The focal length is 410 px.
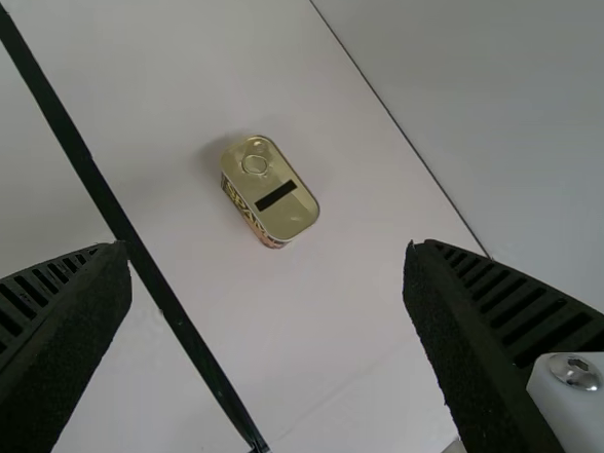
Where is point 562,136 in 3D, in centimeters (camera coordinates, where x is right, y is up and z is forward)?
(20.8, 7.2, 32.2)

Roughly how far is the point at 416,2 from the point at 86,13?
1.085 ft

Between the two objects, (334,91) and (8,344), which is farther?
(334,91)

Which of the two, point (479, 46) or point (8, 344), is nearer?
point (8, 344)

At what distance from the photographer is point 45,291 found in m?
0.087

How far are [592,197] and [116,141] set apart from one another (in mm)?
423

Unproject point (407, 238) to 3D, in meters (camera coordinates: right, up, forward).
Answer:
(0.112, -0.013, 0.432)

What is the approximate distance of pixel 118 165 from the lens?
0.380m

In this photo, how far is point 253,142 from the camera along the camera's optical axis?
36.9cm

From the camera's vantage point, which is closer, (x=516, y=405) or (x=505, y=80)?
(x=516, y=405)

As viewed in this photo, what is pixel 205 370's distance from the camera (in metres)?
0.355

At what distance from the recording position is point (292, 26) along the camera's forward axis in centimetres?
46.3

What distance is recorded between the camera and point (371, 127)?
0.454 m

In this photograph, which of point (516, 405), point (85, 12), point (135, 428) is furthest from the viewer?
point (85, 12)

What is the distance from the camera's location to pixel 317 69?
1.499ft

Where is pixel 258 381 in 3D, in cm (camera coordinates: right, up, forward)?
(-3.9, -14.0, 36.3)

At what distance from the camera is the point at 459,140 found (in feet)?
1.340

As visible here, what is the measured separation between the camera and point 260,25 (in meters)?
0.454

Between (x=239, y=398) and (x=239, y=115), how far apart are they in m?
0.276

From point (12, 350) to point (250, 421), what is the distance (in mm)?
320

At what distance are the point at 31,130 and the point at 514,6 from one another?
1.394 ft

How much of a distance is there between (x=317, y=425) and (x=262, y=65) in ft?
1.218

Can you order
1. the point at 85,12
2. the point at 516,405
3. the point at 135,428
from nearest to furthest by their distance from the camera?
the point at 516,405 < the point at 135,428 < the point at 85,12
